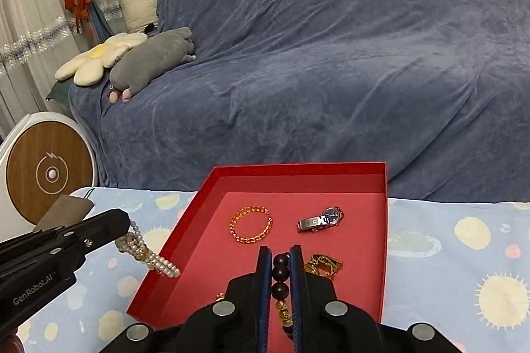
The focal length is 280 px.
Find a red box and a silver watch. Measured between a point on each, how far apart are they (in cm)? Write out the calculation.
Red box: pixel (201, 246), depth ≈ 35.3 cm
Silver watch: pixel (331, 216), depth ≈ 32.7 cm
Difference in the image plane ≈ 16.8 cm
Depth difference = 35.3 - 32.7 = 2.6 cm
Distance = sqrt(difference in the image plane^2 + depth difference^2) = sqrt(16.8^2 + 2.6^2) = 17.0 cm
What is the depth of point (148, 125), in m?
0.943
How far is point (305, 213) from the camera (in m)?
0.354
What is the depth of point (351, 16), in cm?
88.1
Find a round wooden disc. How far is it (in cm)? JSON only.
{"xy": [49, 163], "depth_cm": 87.2}
